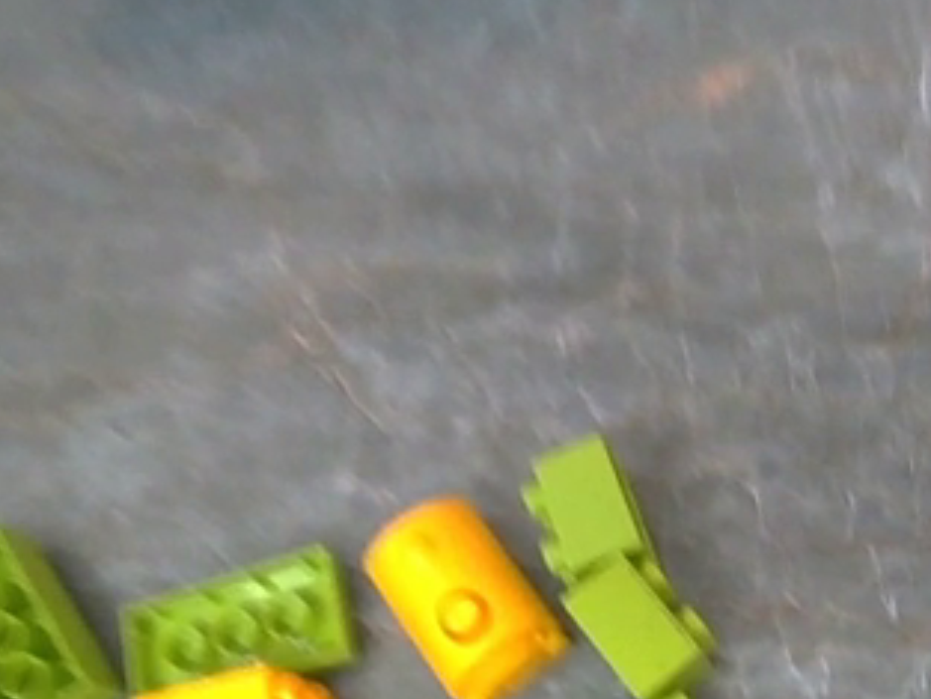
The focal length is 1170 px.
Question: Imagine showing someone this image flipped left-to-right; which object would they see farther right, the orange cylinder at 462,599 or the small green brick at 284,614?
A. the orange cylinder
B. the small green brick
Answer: B.

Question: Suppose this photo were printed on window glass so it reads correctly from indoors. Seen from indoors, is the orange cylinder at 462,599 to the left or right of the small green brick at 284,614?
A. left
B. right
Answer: B.

